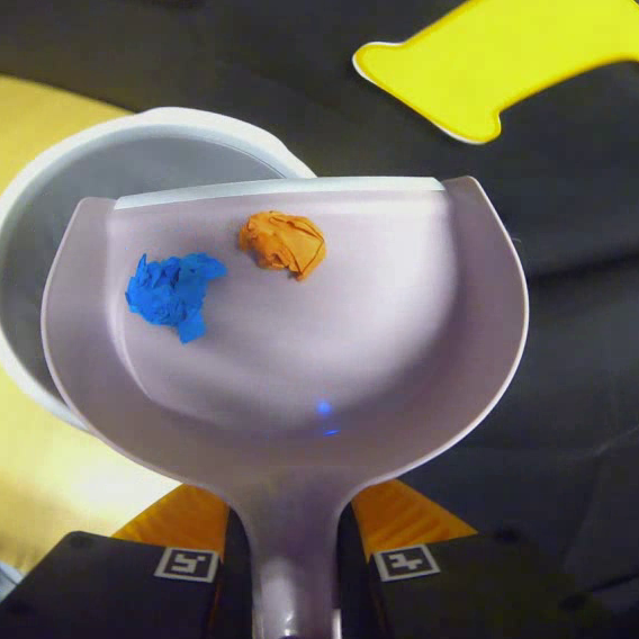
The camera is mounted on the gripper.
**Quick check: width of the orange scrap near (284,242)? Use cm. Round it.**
Roughly 4 cm.

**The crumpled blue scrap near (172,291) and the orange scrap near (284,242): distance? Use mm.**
Roughly 54 mm.

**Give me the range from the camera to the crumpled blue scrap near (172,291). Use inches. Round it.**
Roughly 6 in.

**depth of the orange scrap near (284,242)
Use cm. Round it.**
Roughly 15 cm.

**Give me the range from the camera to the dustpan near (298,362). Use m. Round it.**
Roughly 0.15 m.

